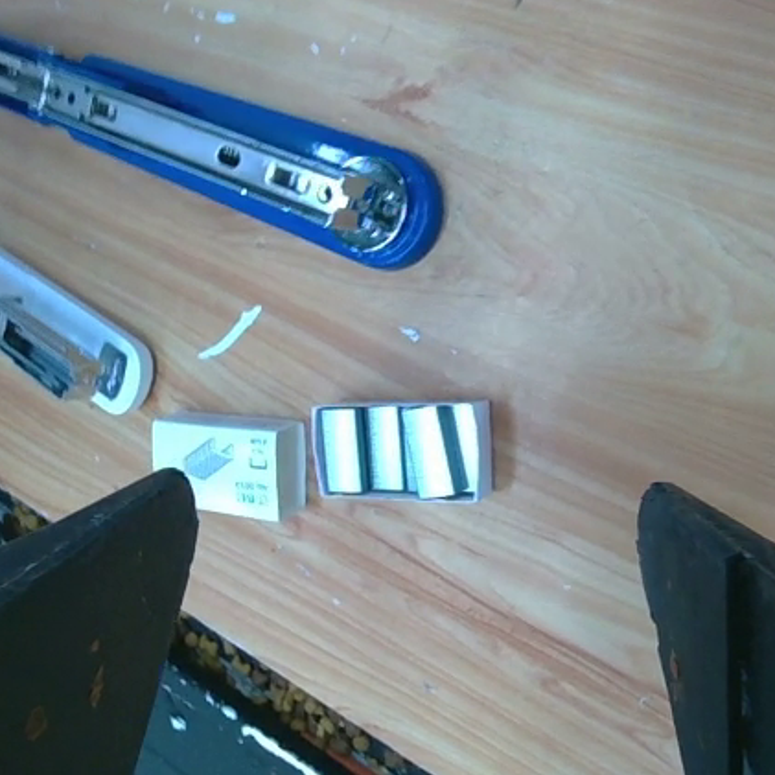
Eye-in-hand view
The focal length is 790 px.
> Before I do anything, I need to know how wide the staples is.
Approximately 3.1 centimetres
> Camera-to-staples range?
Approximately 23.9 centimetres
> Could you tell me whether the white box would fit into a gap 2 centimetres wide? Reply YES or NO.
NO
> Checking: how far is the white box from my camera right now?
Approximately 26.4 centimetres
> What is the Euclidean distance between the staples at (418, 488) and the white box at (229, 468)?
Approximately 6.9 centimetres
